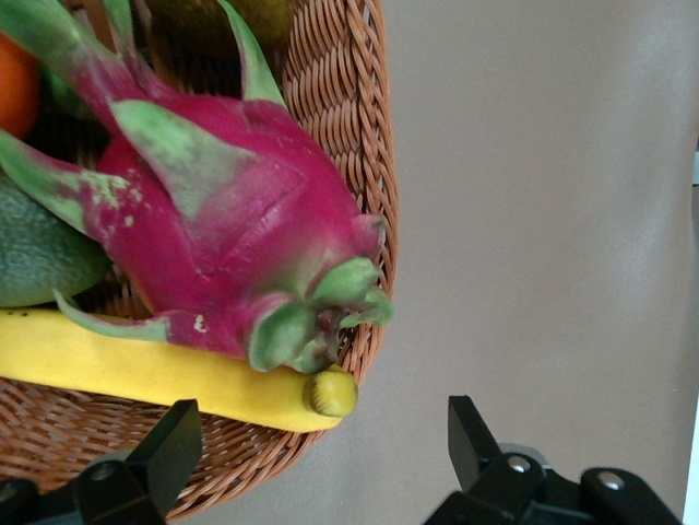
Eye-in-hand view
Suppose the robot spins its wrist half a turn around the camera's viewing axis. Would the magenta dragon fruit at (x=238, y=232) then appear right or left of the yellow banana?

left

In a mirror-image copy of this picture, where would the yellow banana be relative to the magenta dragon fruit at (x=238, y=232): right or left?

right

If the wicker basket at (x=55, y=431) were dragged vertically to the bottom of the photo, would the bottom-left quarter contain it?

yes

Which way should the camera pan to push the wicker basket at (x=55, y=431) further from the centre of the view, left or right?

right

